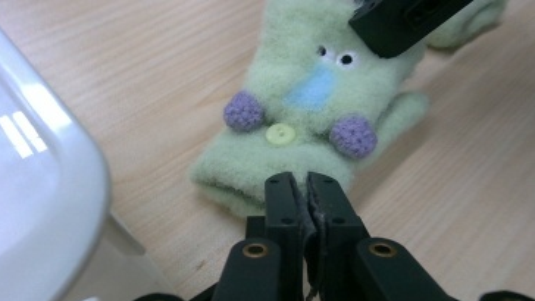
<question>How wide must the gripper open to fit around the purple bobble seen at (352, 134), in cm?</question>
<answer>1.4 centimetres</answer>
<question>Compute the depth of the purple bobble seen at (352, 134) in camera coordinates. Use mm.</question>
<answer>99 millimetres</answer>
